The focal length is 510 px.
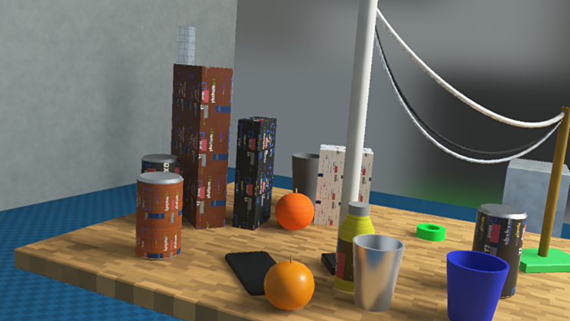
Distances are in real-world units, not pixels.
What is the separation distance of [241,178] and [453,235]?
0.427 meters

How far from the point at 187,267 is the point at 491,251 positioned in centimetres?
42.8

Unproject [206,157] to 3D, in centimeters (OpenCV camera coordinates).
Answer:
(-13.7, -0.5, 90.0)

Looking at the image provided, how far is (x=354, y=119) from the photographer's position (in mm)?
728

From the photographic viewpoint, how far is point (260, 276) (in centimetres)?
70.6

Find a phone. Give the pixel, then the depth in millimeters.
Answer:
(251, 269), 729 millimeters

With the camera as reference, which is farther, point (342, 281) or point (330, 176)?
point (330, 176)

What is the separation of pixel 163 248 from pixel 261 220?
0.250 m

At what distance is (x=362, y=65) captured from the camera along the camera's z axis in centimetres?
71.4

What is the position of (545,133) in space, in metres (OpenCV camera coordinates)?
(0.419, -0.043, 0.806)

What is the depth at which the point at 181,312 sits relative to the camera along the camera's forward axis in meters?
0.649

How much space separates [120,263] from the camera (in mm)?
743

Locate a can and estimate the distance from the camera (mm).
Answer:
(501, 238), 683 mm

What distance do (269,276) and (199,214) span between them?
0.326 metres

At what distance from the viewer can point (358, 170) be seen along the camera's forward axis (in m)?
0.742

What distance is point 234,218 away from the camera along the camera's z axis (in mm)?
939

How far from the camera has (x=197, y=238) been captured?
2.864 feet

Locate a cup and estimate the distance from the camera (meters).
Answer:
(305, 174), 1.069 meters

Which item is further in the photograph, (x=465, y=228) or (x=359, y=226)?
(x=465, y=228)

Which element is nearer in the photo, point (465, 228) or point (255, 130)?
point (255, 130)
